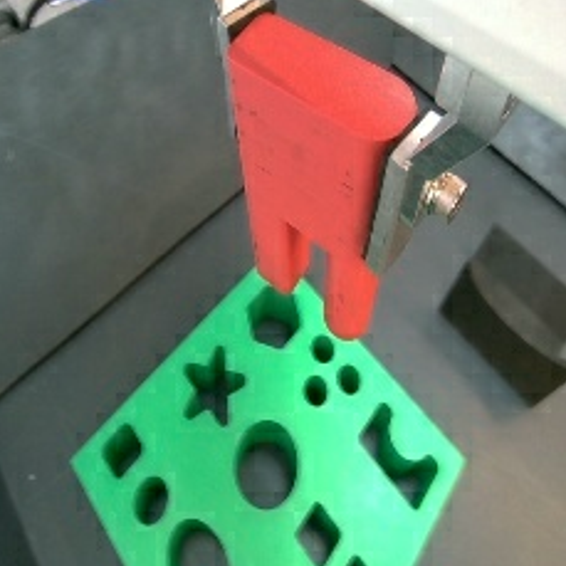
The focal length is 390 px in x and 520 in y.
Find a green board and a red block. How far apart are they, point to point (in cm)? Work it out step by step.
Green board: pixel (364, 483), depth ≈ 31.6 cm
Red block: pixel (320, 124), depth ≈ 12.3 cm
Gap in the image plane ≈ 17.9 cm
Depth gap = 31.6 − 12.3 = 19.3 cm
Distance = √(gap in the image plane² + depth gap²) = √(17.9² + 19.3²) = 26.3 cm
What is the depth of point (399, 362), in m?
0.415
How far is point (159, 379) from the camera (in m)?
0.342
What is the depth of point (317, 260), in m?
0.465
